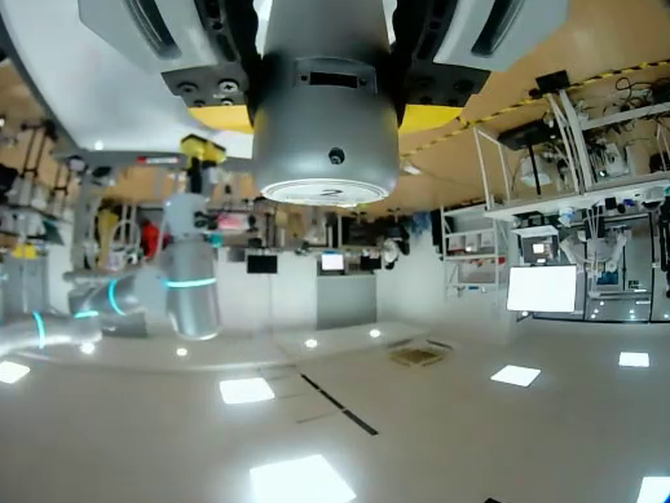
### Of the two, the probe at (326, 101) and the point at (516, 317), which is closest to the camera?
probe at (326, 101)

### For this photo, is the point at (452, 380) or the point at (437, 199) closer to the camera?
point at (452, 380)

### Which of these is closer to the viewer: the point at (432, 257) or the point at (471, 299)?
point at (471, 299)

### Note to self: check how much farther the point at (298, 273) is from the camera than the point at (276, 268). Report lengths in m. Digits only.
0.94

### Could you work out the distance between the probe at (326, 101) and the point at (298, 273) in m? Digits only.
5.49

